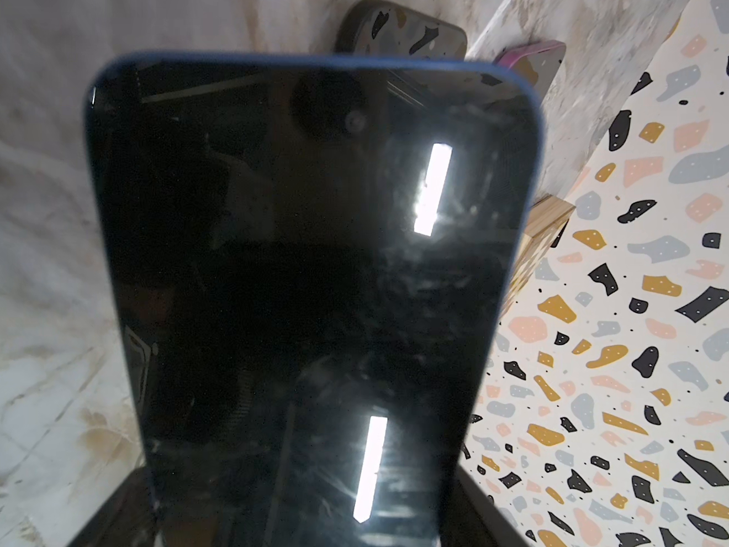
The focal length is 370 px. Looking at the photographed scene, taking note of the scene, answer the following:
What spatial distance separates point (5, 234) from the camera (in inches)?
3.09

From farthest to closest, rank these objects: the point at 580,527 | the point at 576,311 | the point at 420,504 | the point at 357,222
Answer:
the point at 580,527, the point at 576,311, the point at 420,504, the point at 357,222

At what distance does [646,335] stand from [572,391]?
0.153 meters

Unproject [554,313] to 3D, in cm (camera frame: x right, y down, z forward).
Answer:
(30.6, 6.3, 68.6)

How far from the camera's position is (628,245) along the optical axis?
0.589 m

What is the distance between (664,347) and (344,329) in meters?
0.683

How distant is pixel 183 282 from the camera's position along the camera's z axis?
0.199ft

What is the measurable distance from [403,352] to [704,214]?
61.0 centimetres

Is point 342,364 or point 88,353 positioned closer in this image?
point 342,364

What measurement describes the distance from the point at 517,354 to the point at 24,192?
78.3cm

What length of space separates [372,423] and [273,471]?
0.98 inches

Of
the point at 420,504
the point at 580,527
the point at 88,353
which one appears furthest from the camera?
the point at 580,527

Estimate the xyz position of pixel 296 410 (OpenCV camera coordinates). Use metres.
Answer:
(-0.014, 0.026, 0.074)

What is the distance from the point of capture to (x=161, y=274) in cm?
5.9

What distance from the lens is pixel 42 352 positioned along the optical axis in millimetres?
102

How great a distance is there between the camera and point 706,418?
0.603 m

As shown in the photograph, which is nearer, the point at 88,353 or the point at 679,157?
the point at 88,353

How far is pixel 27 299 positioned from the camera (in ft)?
0.296

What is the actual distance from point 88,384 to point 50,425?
0.020 metres

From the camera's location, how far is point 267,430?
7.5cm

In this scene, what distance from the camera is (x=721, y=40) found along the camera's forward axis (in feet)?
1.548

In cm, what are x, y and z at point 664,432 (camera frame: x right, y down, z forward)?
(43.7, 22.2, 64.3)

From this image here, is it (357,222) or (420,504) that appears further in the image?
(420,504)
